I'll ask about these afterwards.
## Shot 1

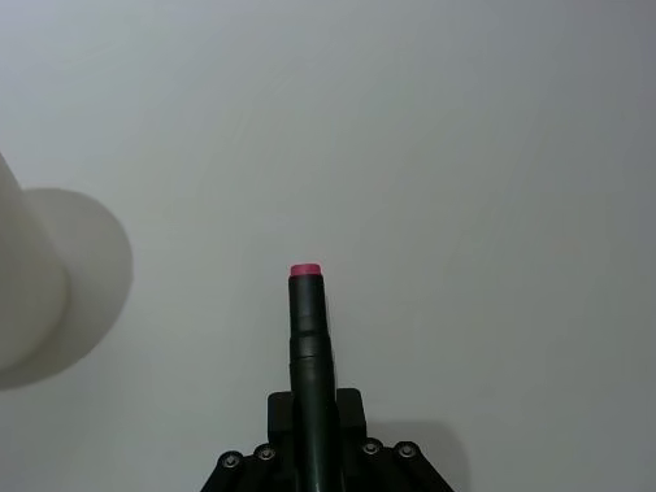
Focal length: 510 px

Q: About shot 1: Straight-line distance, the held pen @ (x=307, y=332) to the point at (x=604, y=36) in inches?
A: 10.3
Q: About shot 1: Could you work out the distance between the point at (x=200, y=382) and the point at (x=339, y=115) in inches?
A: 6.0
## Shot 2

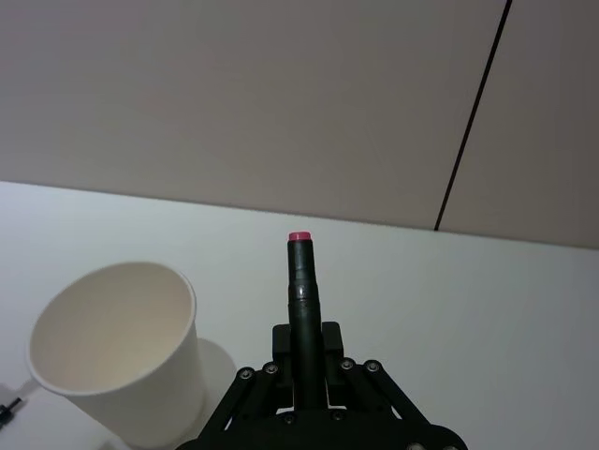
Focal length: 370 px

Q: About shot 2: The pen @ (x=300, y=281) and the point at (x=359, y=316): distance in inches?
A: 7.6
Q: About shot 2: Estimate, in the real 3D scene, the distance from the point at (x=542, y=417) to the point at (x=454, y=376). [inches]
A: 2.6
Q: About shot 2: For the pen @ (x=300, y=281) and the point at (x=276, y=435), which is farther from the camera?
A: pen @ (x=300, y=281)
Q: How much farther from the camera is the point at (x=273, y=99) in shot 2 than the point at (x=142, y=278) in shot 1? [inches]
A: 5.5
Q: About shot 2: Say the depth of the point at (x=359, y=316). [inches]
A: 13.5
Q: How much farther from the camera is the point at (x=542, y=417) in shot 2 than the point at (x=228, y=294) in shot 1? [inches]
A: 2.1
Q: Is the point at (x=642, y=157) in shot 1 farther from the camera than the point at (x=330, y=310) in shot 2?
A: Nope
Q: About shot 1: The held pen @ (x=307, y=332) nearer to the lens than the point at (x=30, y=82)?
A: Yep
